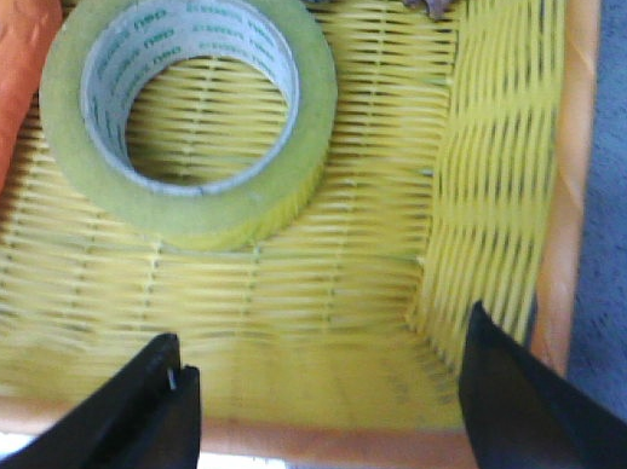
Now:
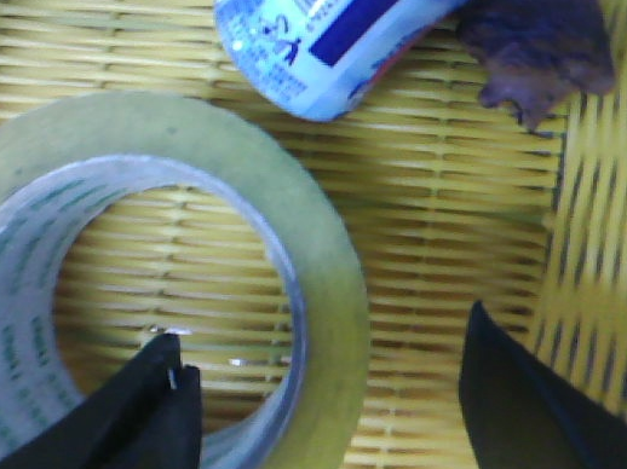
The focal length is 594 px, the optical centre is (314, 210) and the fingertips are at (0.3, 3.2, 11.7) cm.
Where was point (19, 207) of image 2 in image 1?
[130, 18]
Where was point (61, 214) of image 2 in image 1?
[143, 49]
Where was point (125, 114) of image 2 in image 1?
out of view
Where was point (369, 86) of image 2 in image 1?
out of view
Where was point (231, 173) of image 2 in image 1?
[255, 0]
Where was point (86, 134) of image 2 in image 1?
out of view
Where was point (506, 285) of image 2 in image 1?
[424, 121]
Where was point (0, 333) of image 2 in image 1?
[105, 111]
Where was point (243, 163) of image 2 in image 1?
out of view
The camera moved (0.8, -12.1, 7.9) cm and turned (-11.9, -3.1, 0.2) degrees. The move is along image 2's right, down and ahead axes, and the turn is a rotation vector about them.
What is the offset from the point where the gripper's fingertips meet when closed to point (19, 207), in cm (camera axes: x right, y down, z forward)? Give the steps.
Match in image 1: (130, 18)
Lens distortion: small
Corrected for the turn = (130, 18) rotated by (11.9, 3.1, -0.2) degrees = (148, -125)
Disparity in y = -125 - 207 = -332 px
Pixels from centre = -125 - 210 = -335 px
Depth = (focal length · move down - pixels from centre · move ahead) / disparity = (594 · (-12.1) - (-335) · 7.9) / (-332) = (-7187.4 - (-2646.5)) / (-332) = -4540.9 / (-332) = 13.7 cm
Right of the camera = (x - centre x) · depth / focal length = (19 - 314) · 13.7 / 594 = -6.8 cm
Down from the camera = (y - centre y) · depth / focal length = (207 - 210) · 13.7 / 594 = -0.1 cm
From the fingertips = (right, down, depth) - fingertips = (-6.8, -0.1, 13.7) - (0.3, 3.2, 11.7) = (-7.1, -3.3, 2.0) cm
Is that point where the fingertips would close? no
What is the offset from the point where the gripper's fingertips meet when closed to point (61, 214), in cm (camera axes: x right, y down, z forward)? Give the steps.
Match in image 1: (143, 49)
Lens distortion: small
Corrected for the turn = (143, 49) rotated by (11.9, 3.1, -0.2) degrees = (164, -89)
Disparity in y = -89 - 214 = -303 px
Pixels from centre = -89 - 210 = -299 px
Depth = (focal length · move down - pixels from centre · move ahead) / disparity = (594 · (-12.1) - (-299) · 7.9) / (-303) = (-7187.4 - (-2362.1)) / (-303) = -4825.3 / (-303) = 15.9 cm
Right of the camera = (x - centre x) · depth / focal length = (61 - 314) · 15.9 / 594 = -6.8 cm
Down from the camera = (y - centre y) · depth / focal length = (214 - 210) · 15.9 / 594 = 0.1 cm
From the fingertips = (right, down, depth) - fingertips = (-6.8, 0.1, 15.9) - (0.3, 3.2, 11.7) = (-7.1, -3.1, 4.2) cm
Is that point where the fingertips would close? no
